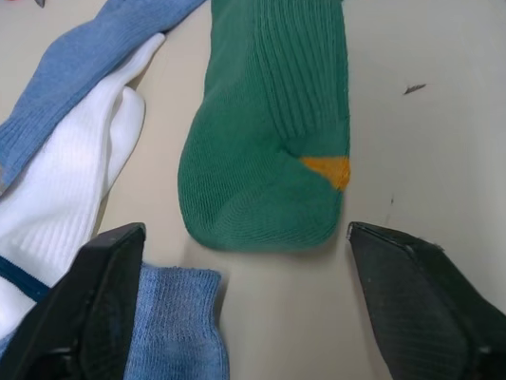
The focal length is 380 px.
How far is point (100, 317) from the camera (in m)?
0.063
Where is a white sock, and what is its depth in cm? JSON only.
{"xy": [40, 222], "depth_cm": 17.0}
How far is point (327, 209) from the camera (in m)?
0.109
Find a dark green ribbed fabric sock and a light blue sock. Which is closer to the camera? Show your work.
Dark green ribbed fabric sock: at (264, 169), depth ≈ 11.2 cm
Light blue sock: at (150, 1), depth ≈ 24.7 cm
Comparison: 11.2 < 24.7
Closer to the camera: dark green ribbed fabric sock
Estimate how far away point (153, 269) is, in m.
0.123
